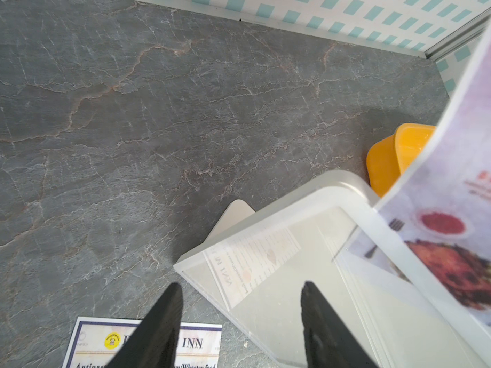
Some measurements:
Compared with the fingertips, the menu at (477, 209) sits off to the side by 7.9 centimetres right.
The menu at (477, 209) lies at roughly 7.8 centimetres from the camera.
